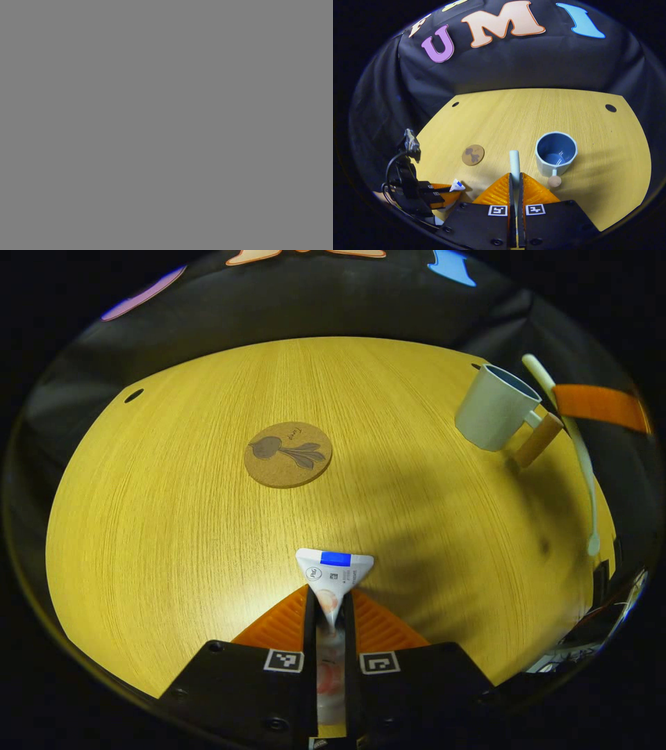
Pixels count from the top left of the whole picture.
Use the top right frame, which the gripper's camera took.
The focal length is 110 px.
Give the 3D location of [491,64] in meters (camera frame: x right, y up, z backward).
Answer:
(-0.050, 0.338, -0.472)

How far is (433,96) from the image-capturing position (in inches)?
27.83

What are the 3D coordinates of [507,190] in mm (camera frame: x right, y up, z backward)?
(5, -76, -96)

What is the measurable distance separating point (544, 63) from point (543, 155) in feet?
1.38

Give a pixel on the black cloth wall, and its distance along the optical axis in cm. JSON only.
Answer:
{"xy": [508, 65], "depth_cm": 45.5}

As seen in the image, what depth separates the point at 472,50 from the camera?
1.413ft

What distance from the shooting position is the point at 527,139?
32.0 centimetres

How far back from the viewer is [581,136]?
25.5 centimetres

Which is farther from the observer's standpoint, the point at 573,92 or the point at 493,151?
the point at 573,92

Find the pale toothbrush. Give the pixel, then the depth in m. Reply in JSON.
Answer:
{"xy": [514, 162], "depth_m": 0.137}

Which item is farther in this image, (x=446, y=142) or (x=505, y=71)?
(x=505, y=71)

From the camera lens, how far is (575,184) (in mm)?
173

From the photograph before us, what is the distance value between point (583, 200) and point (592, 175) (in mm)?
74

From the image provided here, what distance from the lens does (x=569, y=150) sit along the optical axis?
184mm

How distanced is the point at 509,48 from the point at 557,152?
486 millimetres

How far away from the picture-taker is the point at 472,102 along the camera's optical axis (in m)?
0.61

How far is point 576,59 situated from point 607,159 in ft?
1.45

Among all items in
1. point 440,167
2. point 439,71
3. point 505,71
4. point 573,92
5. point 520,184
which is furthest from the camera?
point 439,71

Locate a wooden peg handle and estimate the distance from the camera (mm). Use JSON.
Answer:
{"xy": [553, 181], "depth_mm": 132}

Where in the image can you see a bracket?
(410, 146)

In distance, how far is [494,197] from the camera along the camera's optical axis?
0.08m

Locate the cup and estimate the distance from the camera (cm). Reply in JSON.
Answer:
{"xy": [555, 154], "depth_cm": 23.4}
